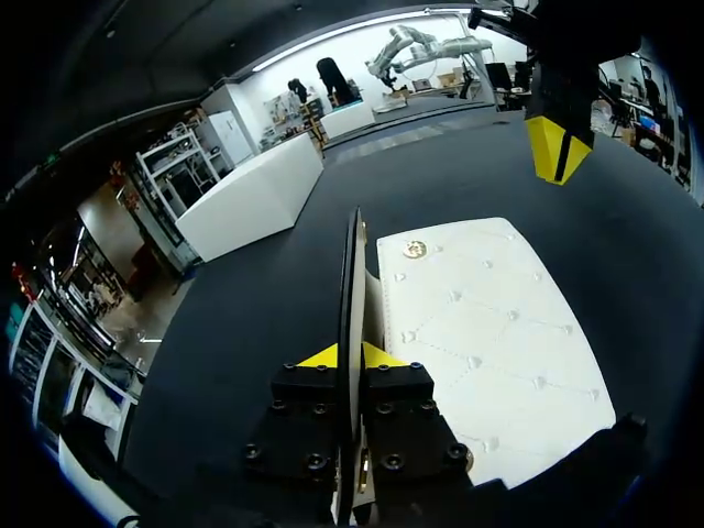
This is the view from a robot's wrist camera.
What depth does the camera see the surface at (363, 73) at?
3.91 meters
The surface at (234, 197) or the surface at (317, 290): which one is farther away from the camera?
The surface at (234, 197)
How far off is the surface at (234, 197) from the surface at (163, 318)?
3.22 meters
Roughly how much farther back than the surface at (163, 318) is the surface at (182, 119)?
0.96 meters
Work out how far the surface at (294, 70) is from the camera's viewpoint.
4.00 meters
Distance of the surface at (327, 83) from the lens?
3.81 meters
